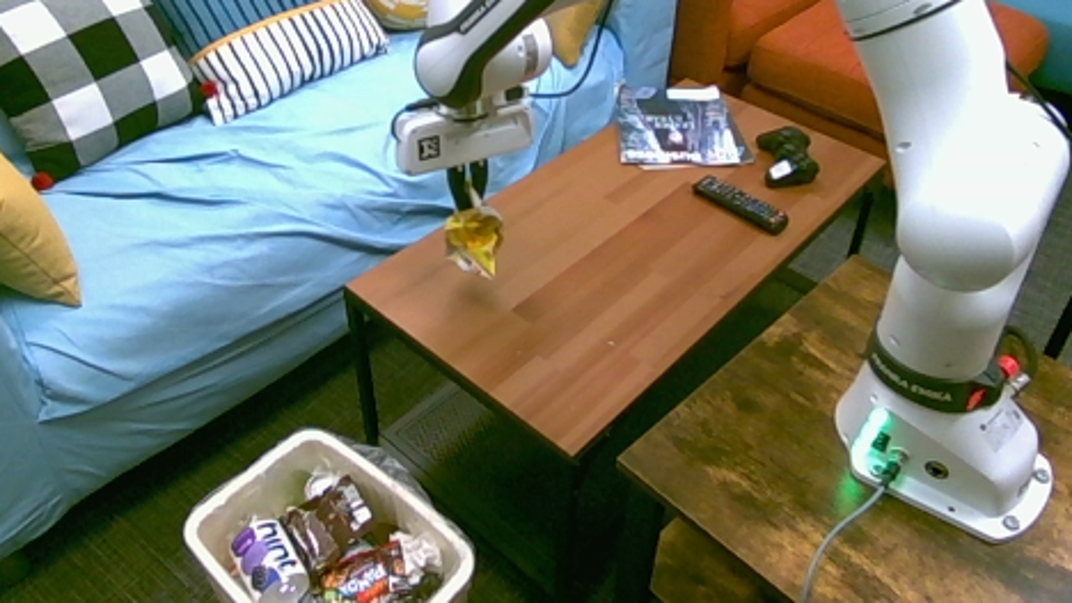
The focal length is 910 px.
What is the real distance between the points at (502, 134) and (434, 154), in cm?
10.5
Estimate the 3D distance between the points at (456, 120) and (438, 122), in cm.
2.5
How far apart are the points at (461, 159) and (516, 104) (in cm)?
10.6
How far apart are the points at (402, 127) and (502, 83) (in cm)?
17.9
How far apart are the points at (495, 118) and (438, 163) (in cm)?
10.2
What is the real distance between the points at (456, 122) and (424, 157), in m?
0.062
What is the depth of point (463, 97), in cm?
104.4
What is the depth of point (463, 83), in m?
1.030
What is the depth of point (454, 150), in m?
1.225
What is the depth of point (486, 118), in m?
1.233
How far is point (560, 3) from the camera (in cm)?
95.1
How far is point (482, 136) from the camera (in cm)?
124.0
